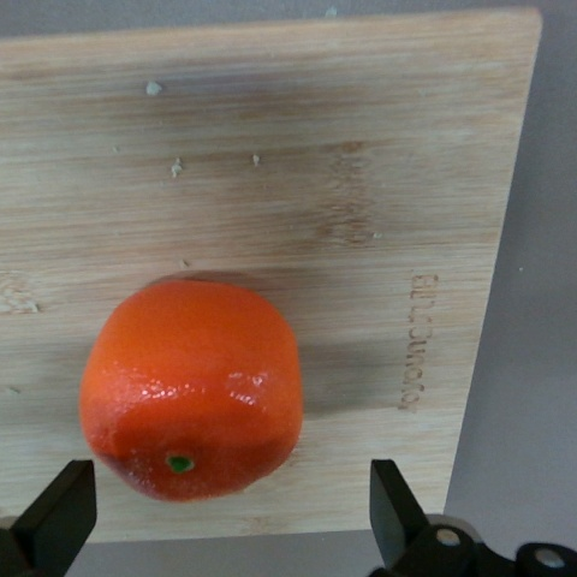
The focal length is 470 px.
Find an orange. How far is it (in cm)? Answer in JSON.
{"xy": [191, 385], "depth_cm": 13.1}
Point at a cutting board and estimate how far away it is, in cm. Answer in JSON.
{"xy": [344, 147], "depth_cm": 14.9}
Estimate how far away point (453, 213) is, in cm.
16.1
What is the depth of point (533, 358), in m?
0.21
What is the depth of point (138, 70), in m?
0.14
